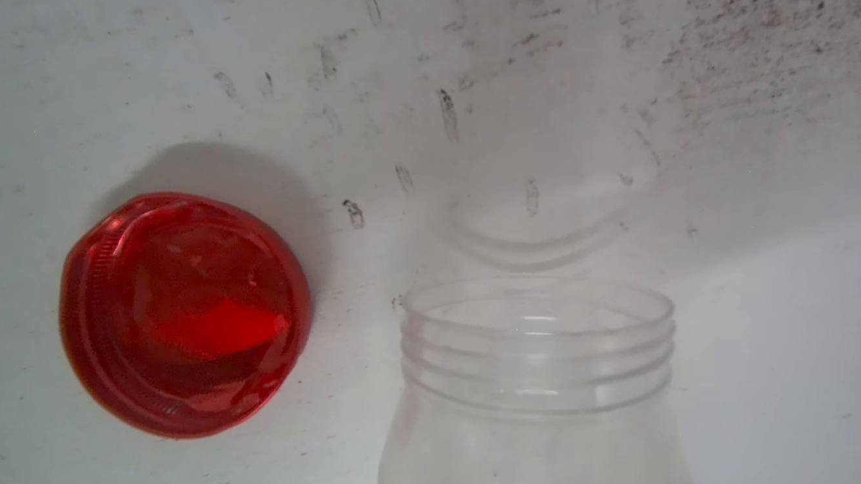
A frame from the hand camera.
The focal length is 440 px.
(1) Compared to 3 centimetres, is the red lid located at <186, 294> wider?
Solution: Yes
